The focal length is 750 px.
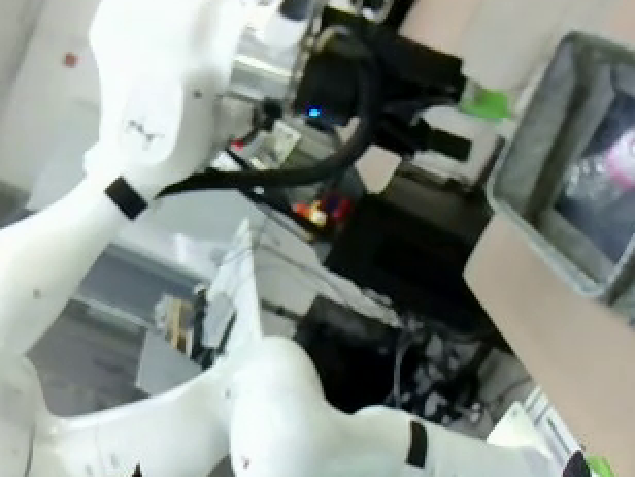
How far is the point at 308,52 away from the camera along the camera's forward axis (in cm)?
58.9

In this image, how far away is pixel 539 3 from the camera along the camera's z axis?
9.383ft

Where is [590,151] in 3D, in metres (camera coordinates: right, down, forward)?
(0.308, -0.100, 0.808)

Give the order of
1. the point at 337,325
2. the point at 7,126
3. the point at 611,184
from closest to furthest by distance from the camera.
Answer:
the point at 611,184 → the point at 337,325 → the point at 7,126

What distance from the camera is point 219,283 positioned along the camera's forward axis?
103.47 inches

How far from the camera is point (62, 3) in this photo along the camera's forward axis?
17.425 ft

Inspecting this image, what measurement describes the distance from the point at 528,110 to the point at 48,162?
5.390 meters

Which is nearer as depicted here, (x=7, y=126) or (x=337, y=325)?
(x=337, y=325)

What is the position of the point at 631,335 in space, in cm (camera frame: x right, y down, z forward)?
(28.5, 8.5, 63.6)

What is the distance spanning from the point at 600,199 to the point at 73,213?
511 mm

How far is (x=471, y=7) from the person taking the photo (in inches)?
67.48

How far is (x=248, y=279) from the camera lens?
7.686 feet

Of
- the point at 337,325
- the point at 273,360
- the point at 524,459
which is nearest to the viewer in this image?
the point at 273,360

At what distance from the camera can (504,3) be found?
125.98 inches

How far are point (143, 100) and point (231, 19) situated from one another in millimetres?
98

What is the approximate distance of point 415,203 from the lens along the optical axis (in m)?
1.970

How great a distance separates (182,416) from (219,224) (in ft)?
6.410

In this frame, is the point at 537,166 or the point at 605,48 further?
the point at 537,166

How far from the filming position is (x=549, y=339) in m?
0.752

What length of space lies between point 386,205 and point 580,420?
1.222 m

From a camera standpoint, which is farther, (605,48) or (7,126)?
(7,126)

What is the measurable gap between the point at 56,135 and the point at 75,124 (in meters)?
0.177

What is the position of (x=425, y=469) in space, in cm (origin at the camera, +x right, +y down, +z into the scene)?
(12.2, 25.7, 80.8)
